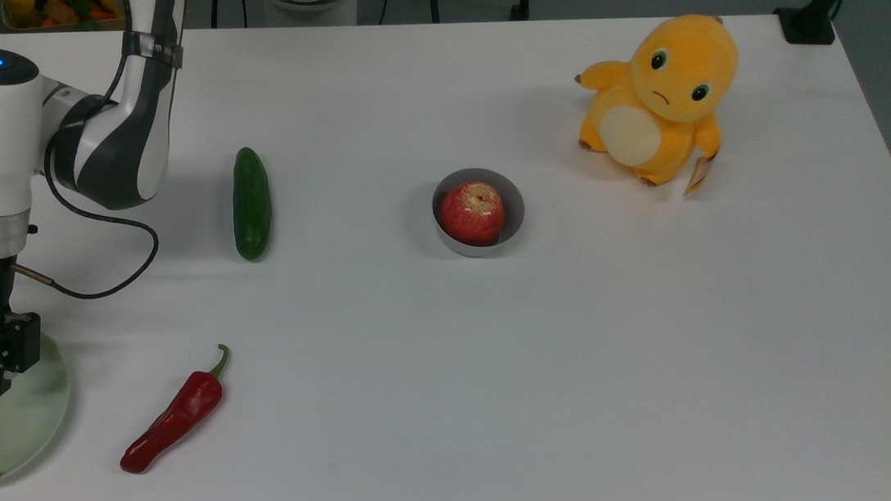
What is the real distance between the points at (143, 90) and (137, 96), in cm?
0.8
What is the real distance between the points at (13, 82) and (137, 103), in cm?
11.3
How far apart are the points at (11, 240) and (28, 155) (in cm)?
8.7
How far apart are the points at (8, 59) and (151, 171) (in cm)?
15.5
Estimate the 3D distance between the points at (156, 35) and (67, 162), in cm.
14.9
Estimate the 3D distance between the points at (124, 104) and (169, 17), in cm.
9.3
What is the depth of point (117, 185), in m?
0.71
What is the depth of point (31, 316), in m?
0.74
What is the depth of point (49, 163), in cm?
71.1
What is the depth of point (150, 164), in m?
0.71
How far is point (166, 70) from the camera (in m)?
0.71
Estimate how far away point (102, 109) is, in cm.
70.7
